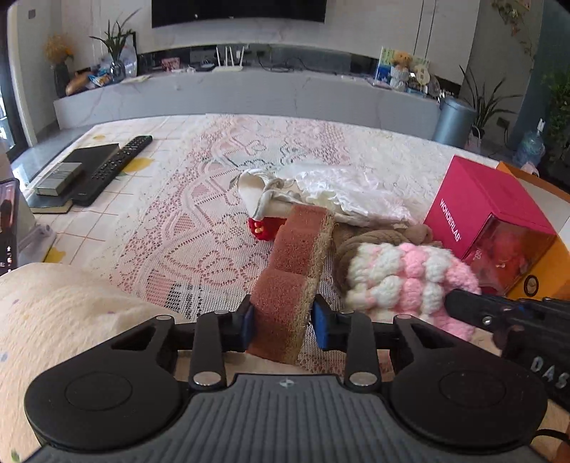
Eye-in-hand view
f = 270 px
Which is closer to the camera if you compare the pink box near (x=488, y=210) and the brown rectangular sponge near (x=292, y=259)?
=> brown rectangular sponge
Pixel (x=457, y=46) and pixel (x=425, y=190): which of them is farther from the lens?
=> pixel (x=457, y=46)
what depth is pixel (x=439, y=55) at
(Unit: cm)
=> 136.9
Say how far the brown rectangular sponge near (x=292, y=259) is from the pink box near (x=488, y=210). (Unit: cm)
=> 18.7
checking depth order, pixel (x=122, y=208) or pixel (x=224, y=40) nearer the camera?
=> pixel (x=122, y=208)
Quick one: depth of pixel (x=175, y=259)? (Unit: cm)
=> 27.1
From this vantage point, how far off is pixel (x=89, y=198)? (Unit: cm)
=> 32.0
